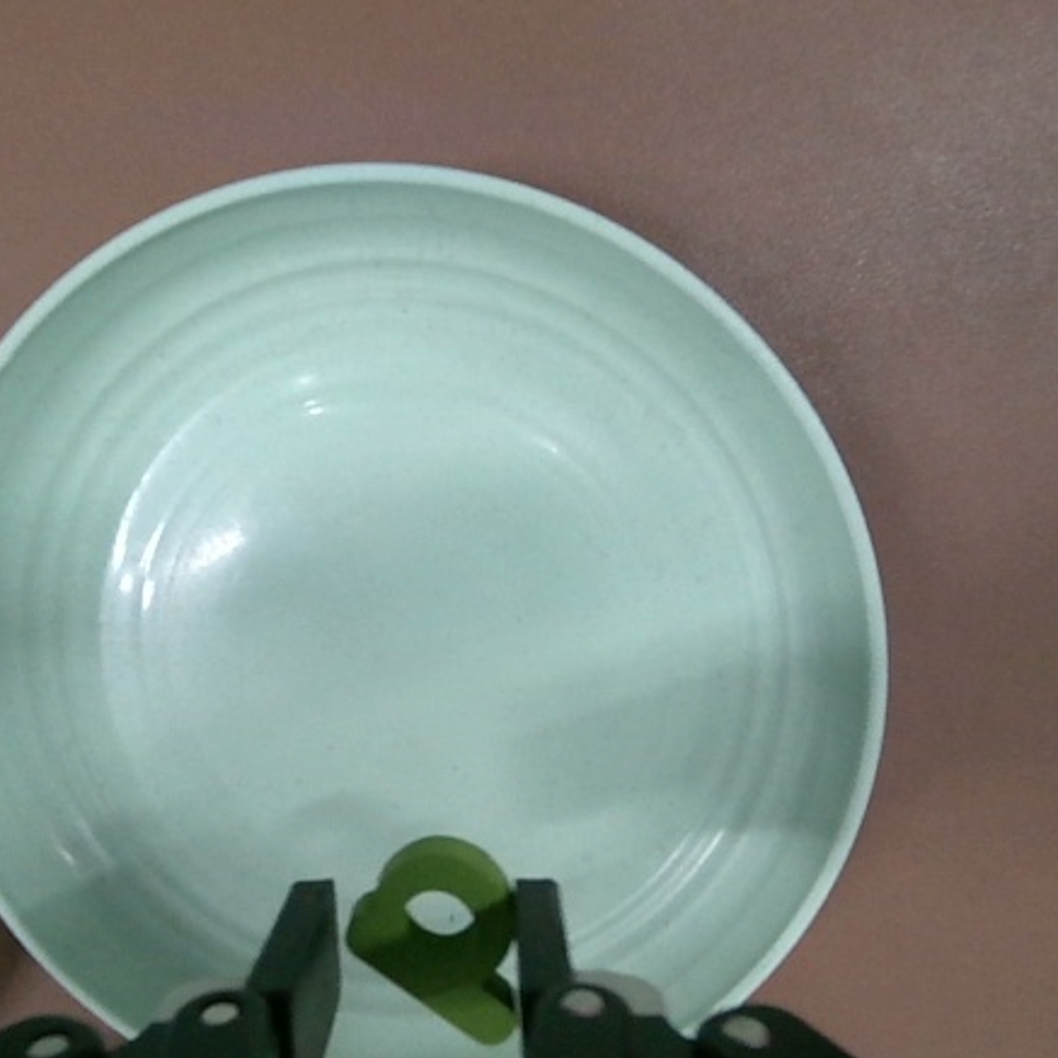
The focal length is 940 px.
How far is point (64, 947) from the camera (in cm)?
20.5
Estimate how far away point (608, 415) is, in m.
0.194
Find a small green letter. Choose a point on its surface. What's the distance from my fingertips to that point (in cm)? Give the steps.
Where the fingertips would meet: at (422, 926), depth ~ 16.4 cm
Small green letter: at (432, 933), depth ~ 14.8 cm
Forward = object depth - fingertip depth = 14.8 - 16.4 = -1.6 cm
Right of the fingertips ~ 0.3 cm
Down from the fingertips ~ -0.5 cm
Straight-line distance = sqrt(forward**2 + right**2 + down**2) = sqrt((-1.6)**2 + 0.3**2 + (-0.5)**2) = 1.7 cm
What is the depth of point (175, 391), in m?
0.200
